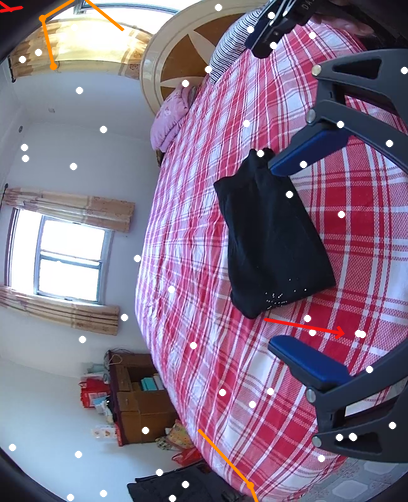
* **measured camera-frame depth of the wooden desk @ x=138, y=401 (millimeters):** 1269
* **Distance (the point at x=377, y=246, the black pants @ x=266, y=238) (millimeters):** 167
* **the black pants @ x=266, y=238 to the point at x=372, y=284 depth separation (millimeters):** 131
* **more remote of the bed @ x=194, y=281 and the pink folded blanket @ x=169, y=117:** pink folded blanket
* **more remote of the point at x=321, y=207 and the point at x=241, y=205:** point at x=241, y=205
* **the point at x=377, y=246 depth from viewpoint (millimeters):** 160
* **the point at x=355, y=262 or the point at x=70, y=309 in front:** point at x=355, y=262
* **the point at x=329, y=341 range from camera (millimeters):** 185
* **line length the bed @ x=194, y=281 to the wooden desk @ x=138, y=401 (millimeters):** 1570
